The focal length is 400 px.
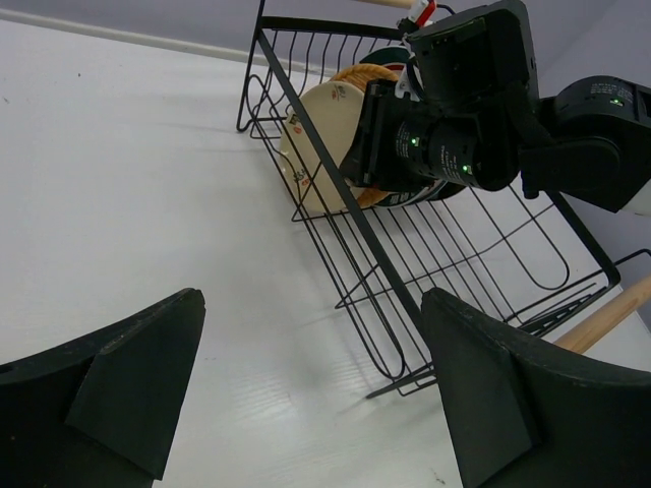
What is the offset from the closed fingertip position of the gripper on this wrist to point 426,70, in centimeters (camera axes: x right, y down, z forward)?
(7.2, -13.8, 11.9)

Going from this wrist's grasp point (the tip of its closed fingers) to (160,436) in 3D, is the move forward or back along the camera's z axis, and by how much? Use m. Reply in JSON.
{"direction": "back", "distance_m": 0.038}

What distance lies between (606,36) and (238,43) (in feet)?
2.362

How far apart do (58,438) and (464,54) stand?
0.277 metres

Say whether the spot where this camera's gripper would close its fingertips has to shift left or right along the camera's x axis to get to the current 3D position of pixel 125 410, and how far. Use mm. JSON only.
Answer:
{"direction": "left", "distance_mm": 42}

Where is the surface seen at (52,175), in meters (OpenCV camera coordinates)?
(-0.287, -0.077, 0.409)

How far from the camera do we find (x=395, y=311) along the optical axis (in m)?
0.498

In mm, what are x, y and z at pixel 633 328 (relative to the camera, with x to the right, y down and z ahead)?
(533, 139, 689)

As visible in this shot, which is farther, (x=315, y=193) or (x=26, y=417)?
(x=315, y=193)

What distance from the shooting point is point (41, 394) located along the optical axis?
0.216 ft

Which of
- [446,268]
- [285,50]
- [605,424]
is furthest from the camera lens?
[285,50]

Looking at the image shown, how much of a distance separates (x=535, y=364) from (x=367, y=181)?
0.311m

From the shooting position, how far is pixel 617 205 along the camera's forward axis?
0.257 metres

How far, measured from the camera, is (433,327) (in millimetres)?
137

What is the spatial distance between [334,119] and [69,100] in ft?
1.021

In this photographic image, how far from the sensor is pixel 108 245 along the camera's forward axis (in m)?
0.397

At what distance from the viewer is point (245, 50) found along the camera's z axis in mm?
644

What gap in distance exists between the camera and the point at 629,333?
0.674 metres

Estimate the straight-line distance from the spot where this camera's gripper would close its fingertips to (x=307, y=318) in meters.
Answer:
0.303

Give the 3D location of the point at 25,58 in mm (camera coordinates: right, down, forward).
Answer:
(-358, -226, 466)

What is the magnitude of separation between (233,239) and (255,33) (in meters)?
0.227

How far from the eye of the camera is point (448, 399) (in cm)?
12.3

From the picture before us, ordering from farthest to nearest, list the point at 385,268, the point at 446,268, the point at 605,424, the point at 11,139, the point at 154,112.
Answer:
the point at 446,268 → the point at 154,112 → the point at 11,139 → the point at 385,268 → the point at 605,424

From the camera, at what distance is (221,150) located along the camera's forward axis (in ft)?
1.692

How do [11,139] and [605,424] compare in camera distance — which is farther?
[11,139]

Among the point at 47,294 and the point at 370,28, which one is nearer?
the point at 47,294

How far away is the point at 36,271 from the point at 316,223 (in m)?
0.303
